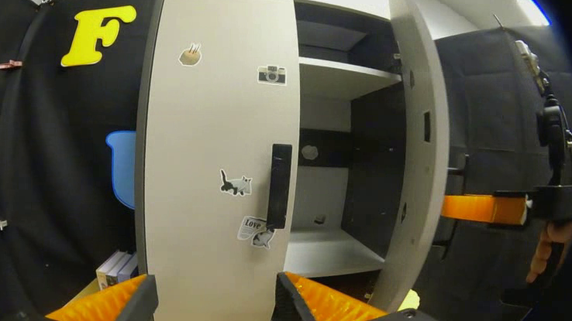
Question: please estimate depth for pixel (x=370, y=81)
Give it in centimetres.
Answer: 53.5

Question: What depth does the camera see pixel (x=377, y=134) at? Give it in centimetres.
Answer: 61.7

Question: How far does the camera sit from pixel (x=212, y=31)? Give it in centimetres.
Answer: 37.4

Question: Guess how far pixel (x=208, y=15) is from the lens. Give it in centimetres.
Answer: 37.1

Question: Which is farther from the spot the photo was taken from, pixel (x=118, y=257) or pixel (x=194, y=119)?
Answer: pixel (x=118, y=257)

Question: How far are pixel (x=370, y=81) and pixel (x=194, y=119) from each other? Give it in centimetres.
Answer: 40.8

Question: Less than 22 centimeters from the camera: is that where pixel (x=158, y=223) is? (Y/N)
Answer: N

